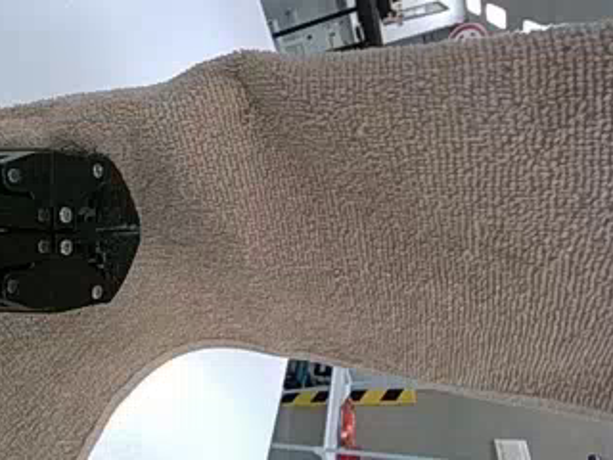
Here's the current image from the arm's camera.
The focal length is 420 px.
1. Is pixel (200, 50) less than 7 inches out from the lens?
No
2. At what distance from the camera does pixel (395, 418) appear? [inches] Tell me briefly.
Roughly 81.5 inches.
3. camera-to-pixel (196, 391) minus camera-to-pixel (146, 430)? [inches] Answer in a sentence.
It's 2.2 inches farther away.
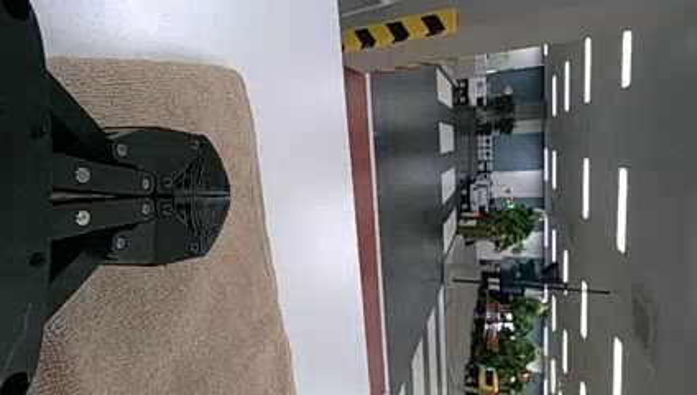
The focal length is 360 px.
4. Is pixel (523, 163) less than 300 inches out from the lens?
No
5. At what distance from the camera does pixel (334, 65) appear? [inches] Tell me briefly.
Roughly 17.5 inches.
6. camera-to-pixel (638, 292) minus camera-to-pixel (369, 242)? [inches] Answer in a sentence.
It's 69.1 inches farther away.
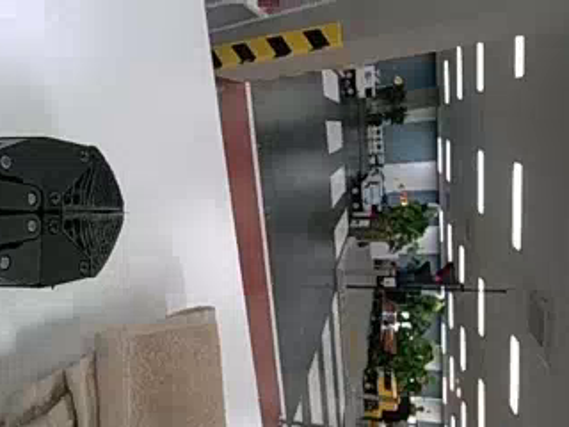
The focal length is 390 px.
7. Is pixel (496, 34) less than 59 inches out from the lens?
No
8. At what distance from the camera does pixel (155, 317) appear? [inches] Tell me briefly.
Roughly 13.1 inches.
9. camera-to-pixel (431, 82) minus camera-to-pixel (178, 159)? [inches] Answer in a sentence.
It's 480.4 inches farther away.
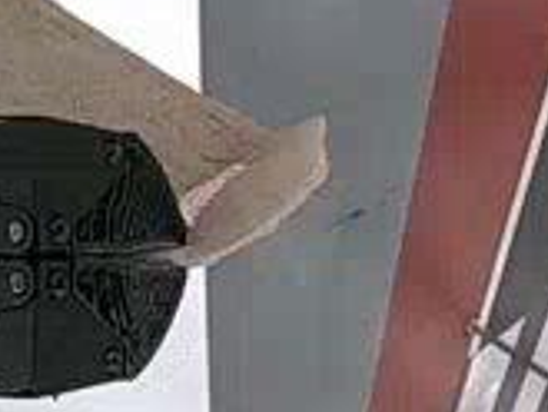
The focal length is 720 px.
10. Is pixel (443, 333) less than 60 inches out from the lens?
No
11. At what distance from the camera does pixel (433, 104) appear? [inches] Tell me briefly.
Roughly 95.4 inches.
